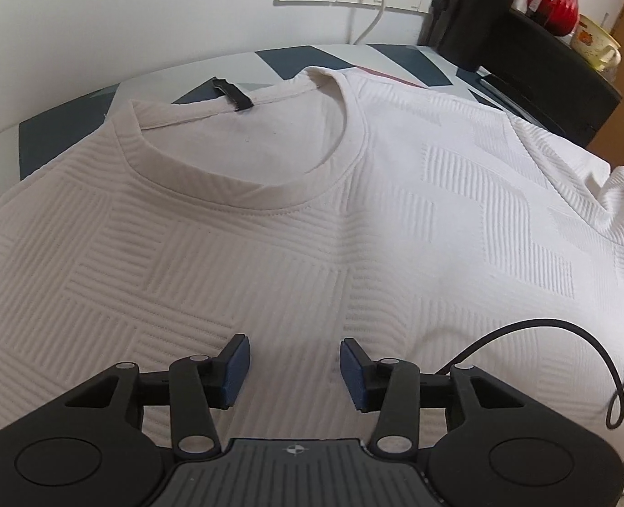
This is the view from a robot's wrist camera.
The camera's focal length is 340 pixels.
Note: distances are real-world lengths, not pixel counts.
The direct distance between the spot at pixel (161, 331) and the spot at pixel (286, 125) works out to 0.19m.
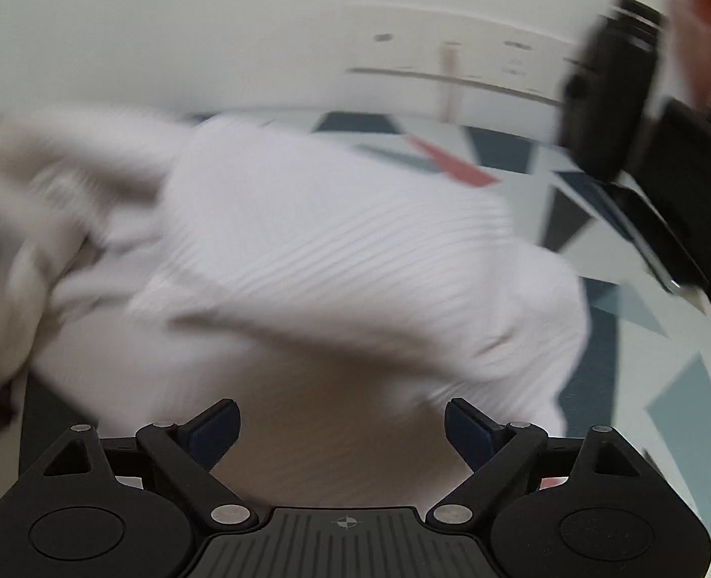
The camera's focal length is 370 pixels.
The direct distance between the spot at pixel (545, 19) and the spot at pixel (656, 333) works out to 0.39m.
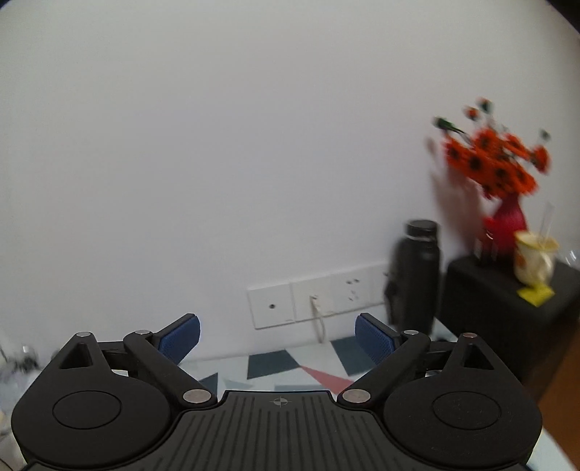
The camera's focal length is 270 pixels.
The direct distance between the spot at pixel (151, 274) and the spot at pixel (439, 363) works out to 0.52m.
